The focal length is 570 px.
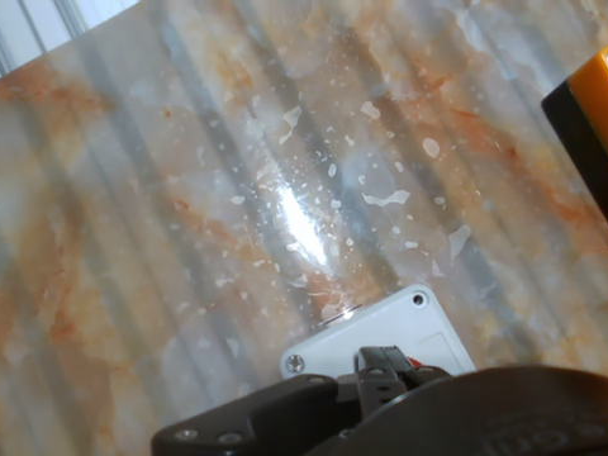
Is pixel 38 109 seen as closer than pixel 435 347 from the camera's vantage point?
No

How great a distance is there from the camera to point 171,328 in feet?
0.997

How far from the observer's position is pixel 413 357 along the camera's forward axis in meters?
0.236

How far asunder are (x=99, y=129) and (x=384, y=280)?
0.179 metres

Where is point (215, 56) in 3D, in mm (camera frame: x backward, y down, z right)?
(-325, -98, -50)

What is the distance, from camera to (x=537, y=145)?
0.319 meters

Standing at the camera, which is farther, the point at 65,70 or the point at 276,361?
the point at 65,70

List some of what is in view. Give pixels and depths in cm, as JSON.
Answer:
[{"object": "grey box", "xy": [371, 336], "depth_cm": 23.6}]

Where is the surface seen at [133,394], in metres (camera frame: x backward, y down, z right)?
(-0.299, 0.088, -0.090)

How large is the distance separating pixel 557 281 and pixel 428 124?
0.108 metres

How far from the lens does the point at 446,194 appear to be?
315mm

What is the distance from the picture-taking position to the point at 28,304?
30.5 cm

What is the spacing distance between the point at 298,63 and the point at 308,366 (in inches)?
6.87

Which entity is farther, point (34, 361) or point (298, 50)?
point (298, 50)

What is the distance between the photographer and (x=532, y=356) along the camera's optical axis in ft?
0.996

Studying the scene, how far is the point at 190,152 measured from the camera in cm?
31.7

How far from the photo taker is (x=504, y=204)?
315mm

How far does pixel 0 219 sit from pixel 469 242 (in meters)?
0.256
